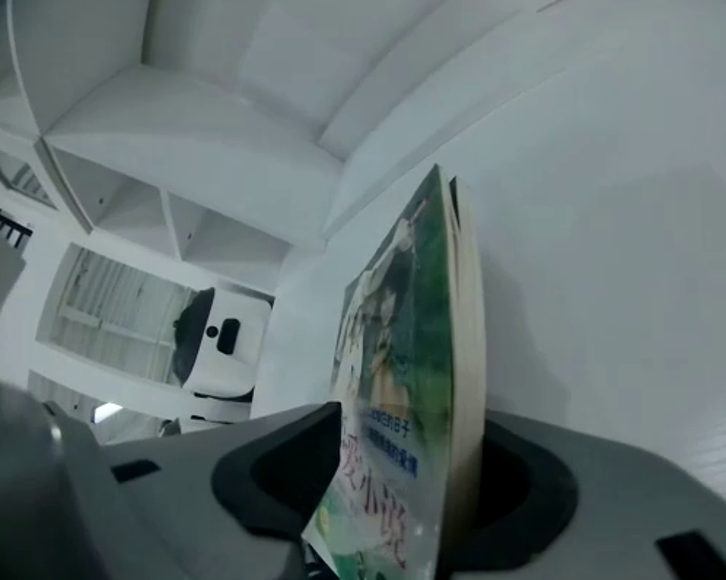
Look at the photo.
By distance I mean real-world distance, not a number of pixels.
Distance of pixel [564, 242] relative to pixel [484, 188]?
Answer: About 6.5 cm.
Distance of pixel [260, 187] relative to pixel [524, 292]?
Answer: About 35.6 cm.
Distance of pixel [510, 168] relative to pixel [410, 174]?
Answer: About 10.9 cm.
If I'm looking through this camera, how far away is pixel [260, 187]?
Answer: Maybe 30.7 cm.
What distance separates pixel [524, 292] from the camera?
Answer: Its depth is about 8.5 cm.
What is the depth value of pixel [484, 188]?
Answer: It's about 12.0 cm away.
In this image, is pixel [292, 220] over 60 cm away from the camera? Return a boolean.
Answer: False
How much distance separates the camera from pixel [510, 168]?
Answer: I'd say 10.7 cm.
